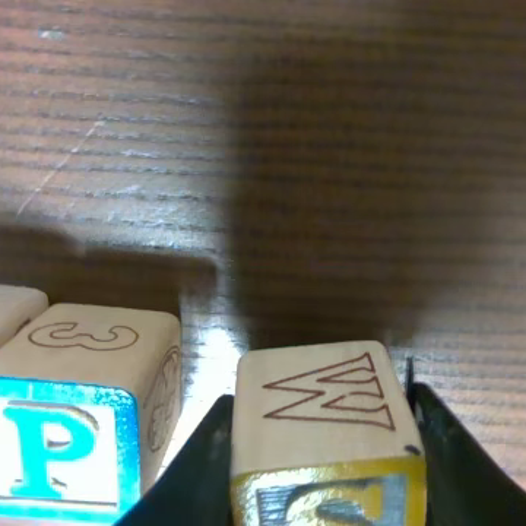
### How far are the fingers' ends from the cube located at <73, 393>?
0.045m

